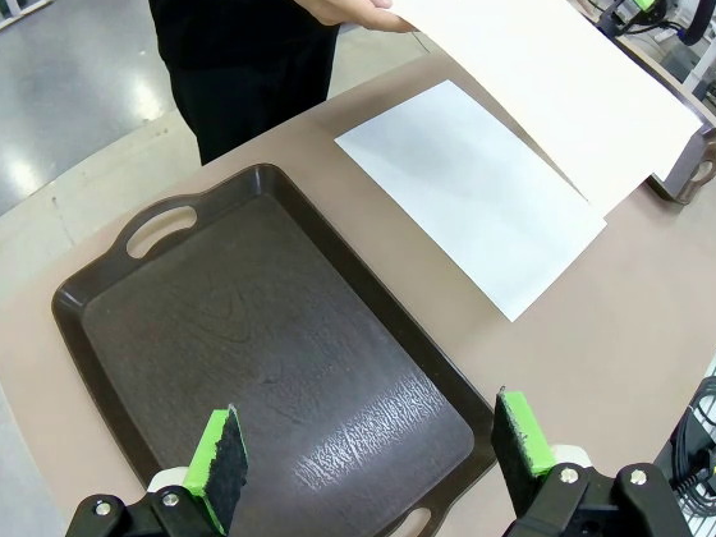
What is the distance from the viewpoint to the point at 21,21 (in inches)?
75.36

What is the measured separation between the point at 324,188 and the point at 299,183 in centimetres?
2.8

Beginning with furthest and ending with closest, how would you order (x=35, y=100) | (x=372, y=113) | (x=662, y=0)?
(x=35, y=100) > (x=372, y=113) > (x=662, y=0)

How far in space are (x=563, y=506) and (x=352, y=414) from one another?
0.350 m

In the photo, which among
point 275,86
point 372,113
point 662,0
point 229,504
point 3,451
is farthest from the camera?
point 3,451

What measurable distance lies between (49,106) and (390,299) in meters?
1.986

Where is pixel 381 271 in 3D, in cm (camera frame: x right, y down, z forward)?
(2.5, 0.3, 48.0)

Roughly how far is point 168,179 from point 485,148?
4.196 ft

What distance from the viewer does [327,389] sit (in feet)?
1.379

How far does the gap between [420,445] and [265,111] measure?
0.613 metres

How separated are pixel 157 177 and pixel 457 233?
4.389ft

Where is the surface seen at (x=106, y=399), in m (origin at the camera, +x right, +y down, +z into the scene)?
(-0.239, 0.126, 0.384)

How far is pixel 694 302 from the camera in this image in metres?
0.503

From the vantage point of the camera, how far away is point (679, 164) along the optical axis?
598 mm

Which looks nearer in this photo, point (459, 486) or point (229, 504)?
point (229, 504)

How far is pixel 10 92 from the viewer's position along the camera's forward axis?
1.668 m

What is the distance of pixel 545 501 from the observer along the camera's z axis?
0.080 m

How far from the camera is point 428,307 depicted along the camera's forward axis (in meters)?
0.468

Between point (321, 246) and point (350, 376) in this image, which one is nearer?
point (350, 376)

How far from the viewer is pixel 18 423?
37.5cm

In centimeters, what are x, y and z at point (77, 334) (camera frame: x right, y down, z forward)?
(-28.8, 6.8, 41.0)

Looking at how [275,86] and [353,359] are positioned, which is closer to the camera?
[353,359]

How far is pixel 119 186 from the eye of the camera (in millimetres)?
1494
